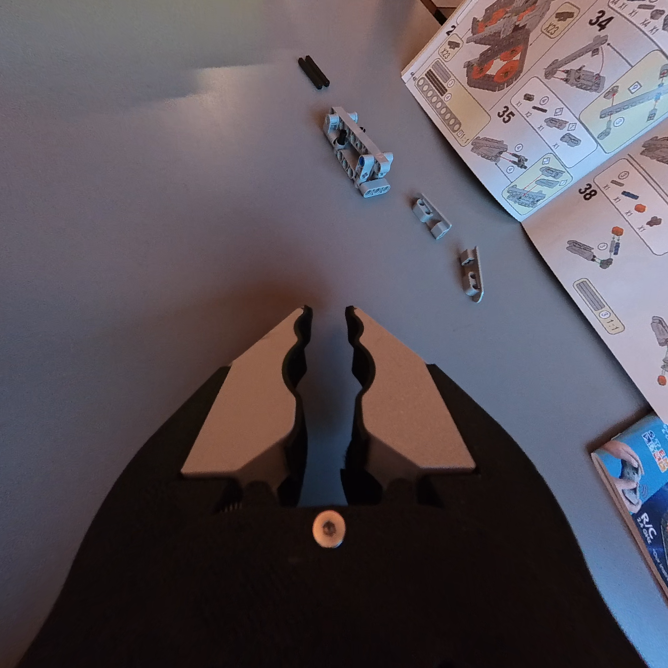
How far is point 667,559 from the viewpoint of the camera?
0.545 feet

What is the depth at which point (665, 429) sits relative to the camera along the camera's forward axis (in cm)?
19.8

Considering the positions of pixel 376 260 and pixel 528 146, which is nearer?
pixel 376 260

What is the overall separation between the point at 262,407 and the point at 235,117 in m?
0.21

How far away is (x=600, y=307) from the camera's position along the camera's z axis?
20.9 centimetres

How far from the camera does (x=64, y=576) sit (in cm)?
10.1

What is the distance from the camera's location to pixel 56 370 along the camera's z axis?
0.394 ft

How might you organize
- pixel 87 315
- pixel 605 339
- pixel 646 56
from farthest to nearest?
pixel 605 339 > pixel 646 56 > pixel 87 315

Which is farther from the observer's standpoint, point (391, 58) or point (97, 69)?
point (391, 58)

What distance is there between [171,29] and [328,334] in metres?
0.25

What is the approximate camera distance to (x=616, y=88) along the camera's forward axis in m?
0.17

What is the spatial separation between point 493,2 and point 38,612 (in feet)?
1.44

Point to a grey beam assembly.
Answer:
[356, 151]

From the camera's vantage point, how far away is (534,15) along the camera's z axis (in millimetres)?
200

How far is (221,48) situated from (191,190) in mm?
139

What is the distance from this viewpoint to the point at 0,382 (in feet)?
0.37

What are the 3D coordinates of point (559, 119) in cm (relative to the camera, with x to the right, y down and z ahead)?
(15.6, -14.8, 19.3)

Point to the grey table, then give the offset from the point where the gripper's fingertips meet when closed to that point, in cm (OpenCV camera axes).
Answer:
[144,181], offset (-10.6, -7.4, 0.6)

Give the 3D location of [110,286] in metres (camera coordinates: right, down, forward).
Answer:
(-0.109, -0.023, 0.136)
